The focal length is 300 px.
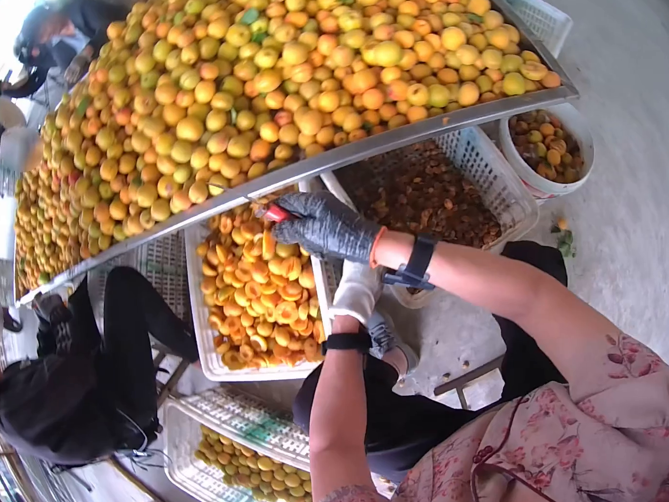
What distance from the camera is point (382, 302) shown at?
2.696ft

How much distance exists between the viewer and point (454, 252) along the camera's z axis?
0.958 ft

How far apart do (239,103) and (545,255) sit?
0.580 meters

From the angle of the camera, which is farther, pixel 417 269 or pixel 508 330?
pixel 508 330

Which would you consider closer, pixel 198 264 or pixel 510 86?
pixel 510 86

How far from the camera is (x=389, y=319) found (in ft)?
2.538

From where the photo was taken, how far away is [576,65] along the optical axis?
657 millimetres

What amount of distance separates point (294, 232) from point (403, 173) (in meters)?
0.592

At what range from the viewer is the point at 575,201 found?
0.667 metres

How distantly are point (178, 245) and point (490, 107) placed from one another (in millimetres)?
955

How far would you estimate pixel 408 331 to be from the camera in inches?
30.26

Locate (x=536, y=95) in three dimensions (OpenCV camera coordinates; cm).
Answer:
(33.0, -24.3, 34.9)

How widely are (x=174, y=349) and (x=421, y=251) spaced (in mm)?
812

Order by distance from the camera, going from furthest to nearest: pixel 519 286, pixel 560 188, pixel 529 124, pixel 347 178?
pixel 347 178 > pixel 529 124 > pixel 560 188 > pixel 519 286

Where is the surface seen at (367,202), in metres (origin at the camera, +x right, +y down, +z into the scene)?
(0.095, -0.140, 0.847)

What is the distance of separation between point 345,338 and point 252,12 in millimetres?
580

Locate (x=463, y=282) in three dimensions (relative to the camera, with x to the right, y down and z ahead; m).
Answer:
(0.138, 0.035, 0.297)

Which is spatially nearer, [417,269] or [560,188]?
[417,269]

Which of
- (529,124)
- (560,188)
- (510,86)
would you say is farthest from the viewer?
(529,124)

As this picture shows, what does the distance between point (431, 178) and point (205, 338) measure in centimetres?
73.6

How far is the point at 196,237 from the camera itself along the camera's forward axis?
2.342 feet

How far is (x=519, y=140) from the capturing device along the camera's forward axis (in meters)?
0.589

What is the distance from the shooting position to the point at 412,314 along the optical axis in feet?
2.541
